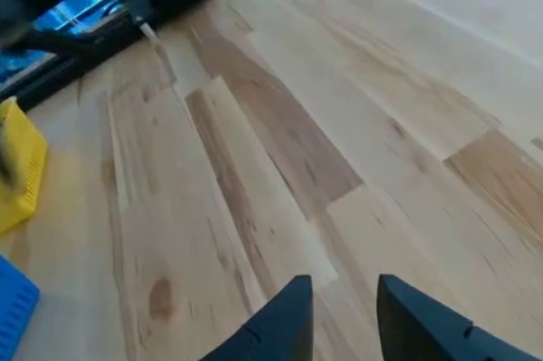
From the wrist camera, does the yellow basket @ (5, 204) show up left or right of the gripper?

left

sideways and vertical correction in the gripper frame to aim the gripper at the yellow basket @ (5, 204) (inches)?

left by 11.4 and down by 2.2

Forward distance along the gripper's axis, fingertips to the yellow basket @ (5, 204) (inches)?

9.9

